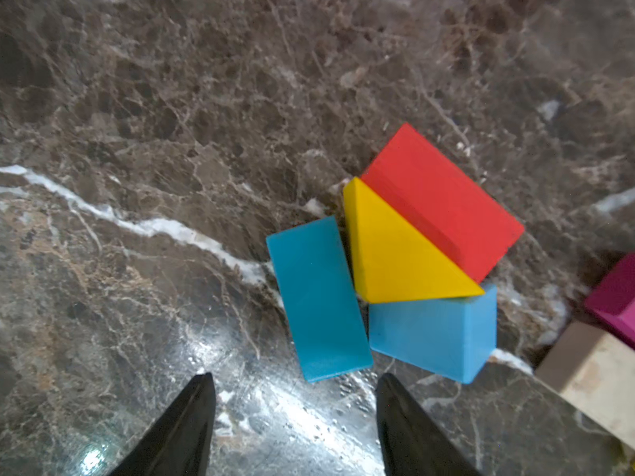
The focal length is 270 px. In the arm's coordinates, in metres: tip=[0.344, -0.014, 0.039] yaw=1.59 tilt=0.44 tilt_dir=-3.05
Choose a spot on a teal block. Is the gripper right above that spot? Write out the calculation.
Teal block: pixel (307, 253)
Spot straight below the gripper: (294, 351)
Offset right in the picture ≈ 0.006 m
Offset up in the picture ≈ 0.044 m
Picture right, in the arm's axes = (cos(yaw), sin(yaw)) = (cos(1.59), sin(1.59)) = (-0.019, 1.000)
Picture up, in the arm's axes = (-sin(yaw), cos(yaw)) = (-1.000, -0.019)
Move = offset right * picture right + offset up * picture up = 0.006 * (-0.019, 1.000) + 0.044 * (-1.000, -0.019) = (-0.044, 0.005) m
Target = tip + move = (0.344, -0.014) + (-0.044, 0.005) = (0.300, -0.009) m
Length of the move = sqrt((-0.044)^2 + 0.005^2) = 0.044 m
Lined up (within 0.02 m)? 0.044 >= 0.02, so no
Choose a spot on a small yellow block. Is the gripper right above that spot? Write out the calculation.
Small yellow block: pixel (403, 270)
Spot straight below the gripper: (294, 351)
Offset right in the picture ≈ 0.039 m
Offset up in the picture ≈ 0.039 m
Picture right, in the arm's axes = (cos(yaw), sin(yaw)) = (cos(1.59), sin(1.59)) = (-0.019, 1.000)
Picture up, in the arm's axes = (-sin(yaw), cos(yaw)) = (-1.000, -0.019)
Move = offset right * picture right + offset up * picture up = 0.039 * (-0.019, 1.000) + 0.039 * (-1.000, -0.019) = (-0.040, 0.038) m
Target = tip + move = (0.344, -0.014) + (-0.040, 0.038) = (0.304, 0.024) m
Length of the move = sqrt((-0.040)^2 + 0.038^2) = 0.055 m
Lined up (within 0.02 m)? 0.055 >= 0.02, so no
